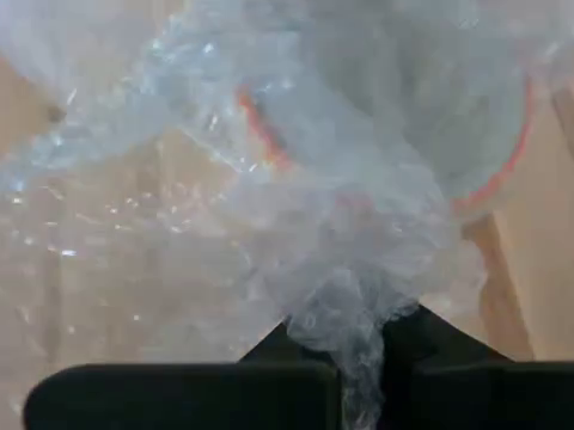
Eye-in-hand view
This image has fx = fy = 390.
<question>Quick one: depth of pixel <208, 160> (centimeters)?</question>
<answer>20.6cm.</answer>
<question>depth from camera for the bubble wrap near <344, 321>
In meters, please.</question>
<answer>0.071m.</answer>
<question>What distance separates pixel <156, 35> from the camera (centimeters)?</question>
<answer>22.8cm.</answer>
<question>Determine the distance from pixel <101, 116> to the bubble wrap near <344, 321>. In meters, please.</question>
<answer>0.189m.</answer>
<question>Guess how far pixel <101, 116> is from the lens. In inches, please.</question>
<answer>8.2in.</answer>
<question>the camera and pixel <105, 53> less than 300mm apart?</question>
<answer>Yes.</answer>
